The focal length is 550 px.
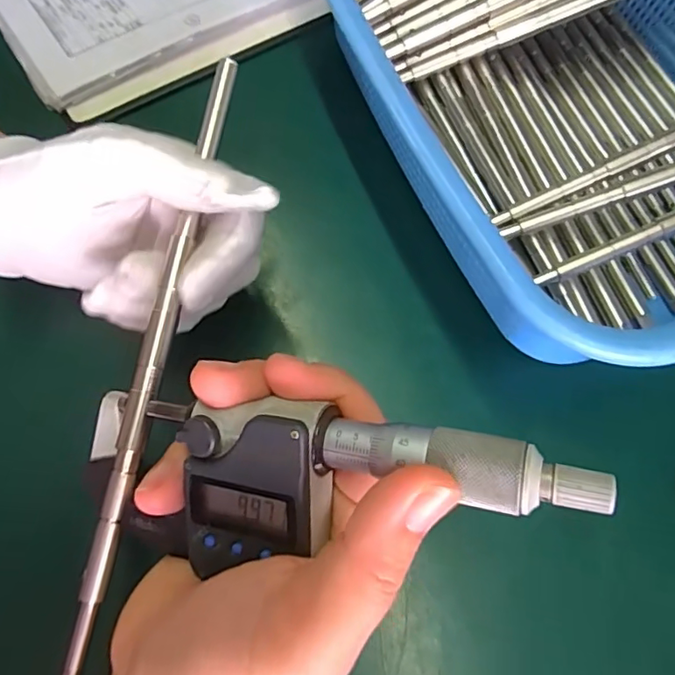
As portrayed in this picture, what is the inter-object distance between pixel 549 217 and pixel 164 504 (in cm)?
19.0

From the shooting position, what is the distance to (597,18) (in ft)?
1.026

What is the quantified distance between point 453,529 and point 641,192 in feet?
0.550

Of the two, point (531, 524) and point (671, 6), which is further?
point (671, 6)

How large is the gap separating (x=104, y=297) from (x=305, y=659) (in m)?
0.141

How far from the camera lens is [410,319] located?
0.884ft

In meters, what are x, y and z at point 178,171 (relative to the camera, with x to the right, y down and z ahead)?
(-0.053, -0.056, 0.183)

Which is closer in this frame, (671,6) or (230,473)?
(230,473)

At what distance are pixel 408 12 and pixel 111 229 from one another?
0.191 m

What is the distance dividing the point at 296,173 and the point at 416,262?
0.097 meters

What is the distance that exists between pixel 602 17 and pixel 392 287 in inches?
8.41

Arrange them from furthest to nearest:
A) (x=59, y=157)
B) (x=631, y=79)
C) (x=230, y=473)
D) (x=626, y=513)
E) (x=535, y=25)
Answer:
(x=631, y=79) → (x=535, y=25) → (x=626, y=513) → (x=59, y=157) → (x=230, y=473)

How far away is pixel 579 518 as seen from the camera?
0.238 meters

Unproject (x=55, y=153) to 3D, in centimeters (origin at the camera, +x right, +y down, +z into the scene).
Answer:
(-9.6, -6.3, 18.7)

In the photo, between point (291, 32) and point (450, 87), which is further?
point (291, 32)

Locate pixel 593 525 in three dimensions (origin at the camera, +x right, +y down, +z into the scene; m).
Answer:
(0.109, 0.080, 0.236)

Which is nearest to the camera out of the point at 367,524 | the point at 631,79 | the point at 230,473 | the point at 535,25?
the point at 367,524

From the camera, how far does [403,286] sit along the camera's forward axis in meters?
0.276

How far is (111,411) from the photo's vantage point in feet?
0.633

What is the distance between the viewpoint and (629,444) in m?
0.237

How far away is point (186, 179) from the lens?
0.184m

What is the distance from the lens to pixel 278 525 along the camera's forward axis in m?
0.164

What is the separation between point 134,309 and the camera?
0.692 ft
